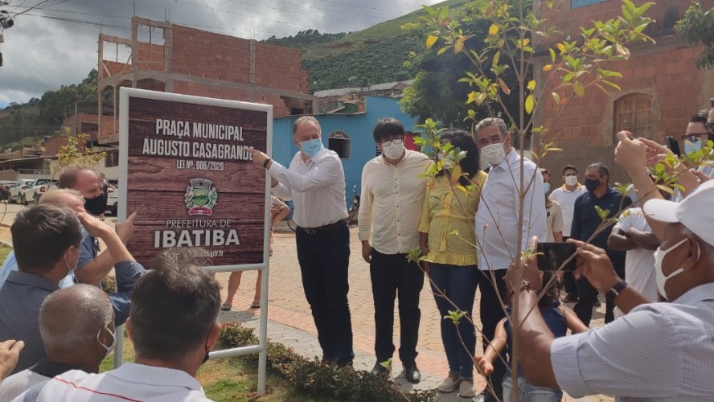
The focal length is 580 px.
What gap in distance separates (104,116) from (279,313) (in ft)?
116

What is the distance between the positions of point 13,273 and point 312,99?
3371cm

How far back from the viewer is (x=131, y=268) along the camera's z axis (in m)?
2.67

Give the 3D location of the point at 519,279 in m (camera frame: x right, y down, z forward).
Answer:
(0.55, 0.27, 1.99)

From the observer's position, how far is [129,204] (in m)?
3.69

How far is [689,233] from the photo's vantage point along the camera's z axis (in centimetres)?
159

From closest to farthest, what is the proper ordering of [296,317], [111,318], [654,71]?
[111,318] < [296,317] < [654,71]

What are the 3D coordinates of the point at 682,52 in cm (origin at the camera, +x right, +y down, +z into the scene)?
(618, -282, 1109)

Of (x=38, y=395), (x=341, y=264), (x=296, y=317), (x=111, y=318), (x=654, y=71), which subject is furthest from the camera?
(x=654, y=71)

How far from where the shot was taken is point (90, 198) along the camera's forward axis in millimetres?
3641

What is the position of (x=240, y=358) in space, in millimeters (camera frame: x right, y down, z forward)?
(-1032, 1397, 5184)

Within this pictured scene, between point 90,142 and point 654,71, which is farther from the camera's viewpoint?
point 90,142

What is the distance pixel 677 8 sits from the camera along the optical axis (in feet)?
36.3

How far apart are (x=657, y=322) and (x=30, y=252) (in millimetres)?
2232

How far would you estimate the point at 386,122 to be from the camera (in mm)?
4559

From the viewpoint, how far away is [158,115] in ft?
12.5

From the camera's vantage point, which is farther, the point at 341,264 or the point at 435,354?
the point at 435,354

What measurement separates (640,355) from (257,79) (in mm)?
33328

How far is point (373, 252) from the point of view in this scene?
465 cm

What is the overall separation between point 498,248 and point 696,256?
2.32 m

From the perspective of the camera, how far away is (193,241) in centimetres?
396

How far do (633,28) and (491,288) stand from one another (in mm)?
2365

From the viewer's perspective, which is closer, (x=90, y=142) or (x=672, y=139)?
(x=672, y=139)
